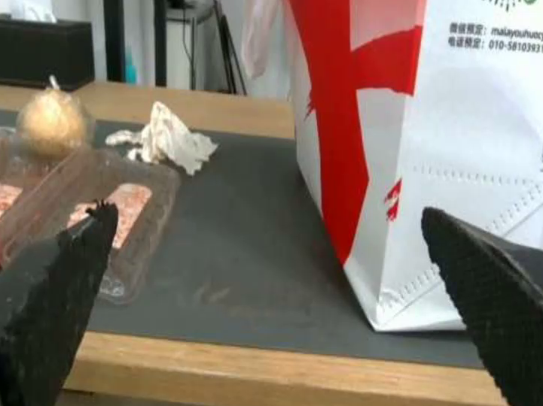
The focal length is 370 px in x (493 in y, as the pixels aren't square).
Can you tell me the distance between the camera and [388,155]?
0.28 metres

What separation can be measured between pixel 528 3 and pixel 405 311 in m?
0.18

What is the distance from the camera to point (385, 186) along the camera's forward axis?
11.28 inches

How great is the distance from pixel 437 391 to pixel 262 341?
126 mm

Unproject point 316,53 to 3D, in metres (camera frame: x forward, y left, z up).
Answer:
(0.316, -0.037, 0.095)

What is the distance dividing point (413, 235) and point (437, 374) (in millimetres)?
78

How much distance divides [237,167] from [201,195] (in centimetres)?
8.8

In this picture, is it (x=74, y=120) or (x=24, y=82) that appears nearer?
(x=74, y=120)

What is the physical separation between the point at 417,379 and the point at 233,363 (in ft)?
0.43

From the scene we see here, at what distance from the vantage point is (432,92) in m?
0.27

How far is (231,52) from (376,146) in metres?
2.65

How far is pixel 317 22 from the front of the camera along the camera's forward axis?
1.012ft

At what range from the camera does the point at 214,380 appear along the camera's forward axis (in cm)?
24.6

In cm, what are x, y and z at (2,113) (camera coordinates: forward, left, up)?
(56.4, 44.0, 11.1)

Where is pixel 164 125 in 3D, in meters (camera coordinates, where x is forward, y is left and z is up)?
(0.488, 0.146, 0.079)

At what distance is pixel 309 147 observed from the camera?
14.22 inches

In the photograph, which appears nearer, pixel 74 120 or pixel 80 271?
pixel 80 271

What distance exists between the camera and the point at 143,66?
4.797 ft

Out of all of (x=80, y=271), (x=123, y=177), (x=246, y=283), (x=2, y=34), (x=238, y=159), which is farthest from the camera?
(x=2, y=34)

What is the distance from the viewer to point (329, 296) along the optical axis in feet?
1.05

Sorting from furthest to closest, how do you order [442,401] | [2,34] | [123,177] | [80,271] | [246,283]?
[2,34] > [123,177] > [246,283] > [442,401] > [80,271]

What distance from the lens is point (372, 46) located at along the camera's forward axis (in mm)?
276

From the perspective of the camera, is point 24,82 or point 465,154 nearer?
point 465,154
